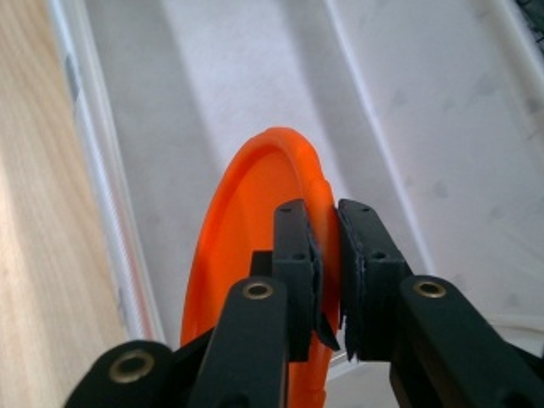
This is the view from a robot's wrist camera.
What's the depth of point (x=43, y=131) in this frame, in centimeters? 32.9 centimeters, roughly.
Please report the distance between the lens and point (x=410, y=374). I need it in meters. It's 0.070 meters away.
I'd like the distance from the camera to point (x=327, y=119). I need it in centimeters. About 39.5 centimeters.
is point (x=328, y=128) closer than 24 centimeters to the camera Nope.
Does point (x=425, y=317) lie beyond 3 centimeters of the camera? Yep.
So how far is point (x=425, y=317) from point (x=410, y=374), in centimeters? Looks like 1.5 centimeters.
